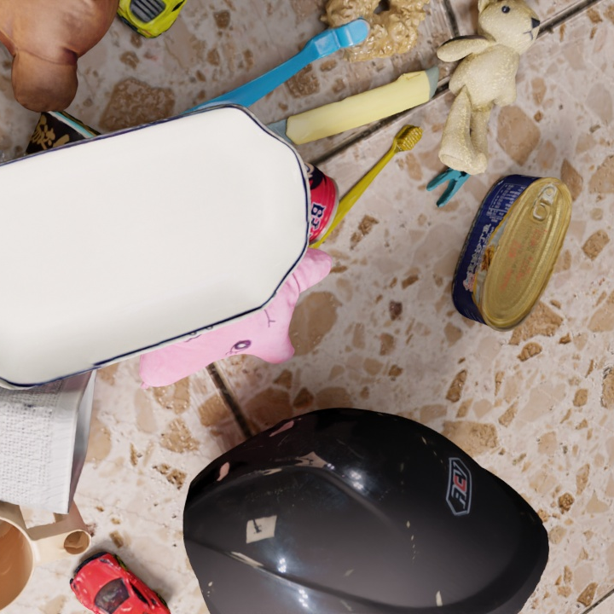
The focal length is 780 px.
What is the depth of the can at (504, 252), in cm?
73.9
